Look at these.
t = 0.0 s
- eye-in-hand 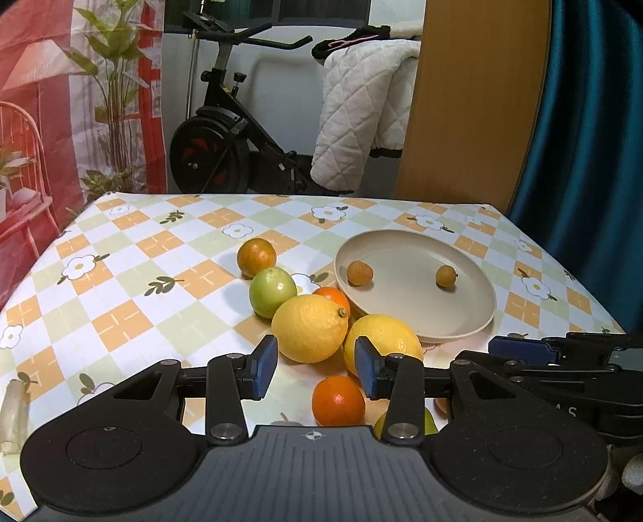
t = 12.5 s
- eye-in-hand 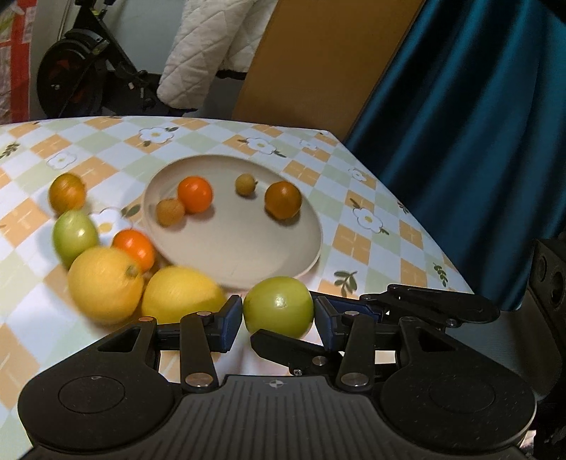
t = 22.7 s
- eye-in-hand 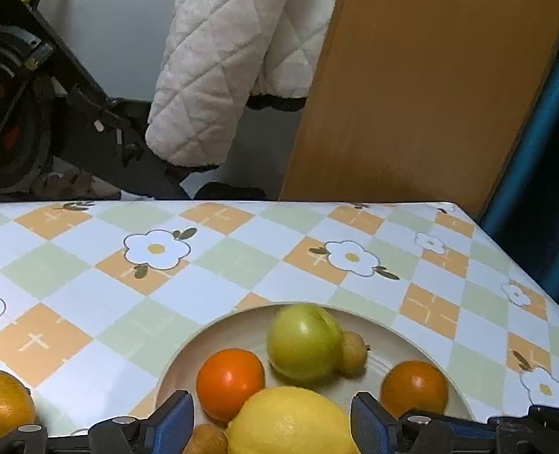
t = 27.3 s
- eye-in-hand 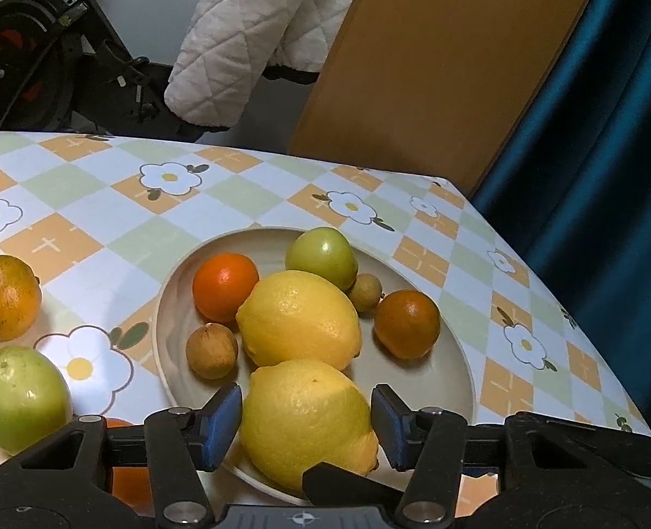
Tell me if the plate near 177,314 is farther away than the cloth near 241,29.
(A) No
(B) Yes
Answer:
(A)
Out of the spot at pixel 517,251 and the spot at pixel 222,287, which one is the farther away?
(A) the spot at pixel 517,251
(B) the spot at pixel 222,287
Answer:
(A)
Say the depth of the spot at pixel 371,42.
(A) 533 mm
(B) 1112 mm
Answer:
(A)
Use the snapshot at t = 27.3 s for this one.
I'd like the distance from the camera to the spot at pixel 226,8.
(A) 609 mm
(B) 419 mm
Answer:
(A)
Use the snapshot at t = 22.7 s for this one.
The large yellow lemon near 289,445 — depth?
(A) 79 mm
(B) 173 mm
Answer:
(B)
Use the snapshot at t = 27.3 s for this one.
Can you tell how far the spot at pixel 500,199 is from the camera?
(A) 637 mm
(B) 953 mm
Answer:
(A)
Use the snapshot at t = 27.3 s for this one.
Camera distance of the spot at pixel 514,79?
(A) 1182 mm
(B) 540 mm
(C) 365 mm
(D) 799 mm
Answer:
(B)
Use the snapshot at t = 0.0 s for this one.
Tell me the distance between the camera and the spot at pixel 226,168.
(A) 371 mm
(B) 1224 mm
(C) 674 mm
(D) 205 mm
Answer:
(B)
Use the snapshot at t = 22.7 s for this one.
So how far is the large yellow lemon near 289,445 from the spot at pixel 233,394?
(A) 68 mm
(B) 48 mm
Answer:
(B)
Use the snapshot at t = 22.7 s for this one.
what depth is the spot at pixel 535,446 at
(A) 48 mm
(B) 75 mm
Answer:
(B)
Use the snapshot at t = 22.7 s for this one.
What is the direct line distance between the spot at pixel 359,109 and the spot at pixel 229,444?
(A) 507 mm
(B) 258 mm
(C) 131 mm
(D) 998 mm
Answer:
(A)
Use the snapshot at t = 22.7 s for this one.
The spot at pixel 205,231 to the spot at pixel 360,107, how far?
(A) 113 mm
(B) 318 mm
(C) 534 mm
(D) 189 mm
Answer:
(B)
